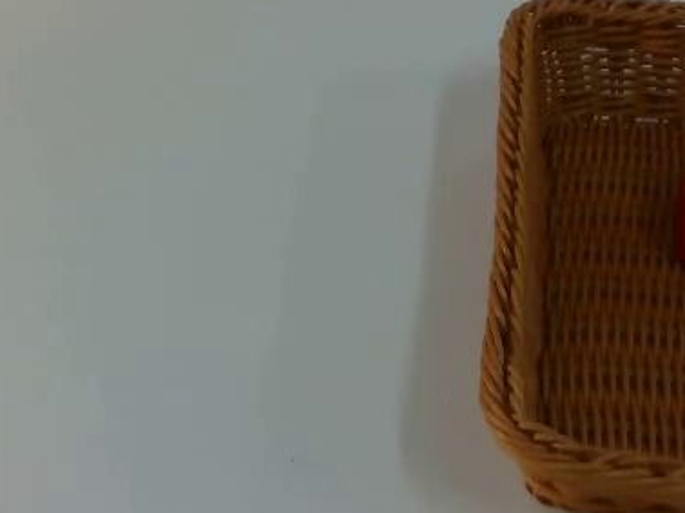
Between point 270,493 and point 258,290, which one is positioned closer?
point 270,493

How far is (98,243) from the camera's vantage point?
21.91 inches

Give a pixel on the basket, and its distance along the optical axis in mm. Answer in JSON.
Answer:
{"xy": [510, 336], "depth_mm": 439}

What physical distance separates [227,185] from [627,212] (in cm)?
20.3

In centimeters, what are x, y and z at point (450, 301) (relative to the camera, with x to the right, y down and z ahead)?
(5.2, 2.2, 53.8)

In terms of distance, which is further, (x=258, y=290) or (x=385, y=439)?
(x=258, y=290)

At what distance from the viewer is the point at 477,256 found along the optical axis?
56.0 centimetres

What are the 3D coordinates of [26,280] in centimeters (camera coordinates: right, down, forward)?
(-15.5, 1.1, 53.7)

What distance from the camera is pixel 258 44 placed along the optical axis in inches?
26.75

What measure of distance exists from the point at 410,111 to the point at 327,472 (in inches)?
9.72

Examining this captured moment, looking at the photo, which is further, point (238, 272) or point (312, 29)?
point (312, 29)

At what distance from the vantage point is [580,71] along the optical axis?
60.9 cm

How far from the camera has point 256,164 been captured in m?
0.603

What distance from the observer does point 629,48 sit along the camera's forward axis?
602 mm

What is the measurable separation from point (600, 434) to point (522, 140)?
0.139 m

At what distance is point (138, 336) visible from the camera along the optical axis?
1.689 ft

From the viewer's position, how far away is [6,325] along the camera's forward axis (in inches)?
20.31

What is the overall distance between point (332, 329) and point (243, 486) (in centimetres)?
9.6
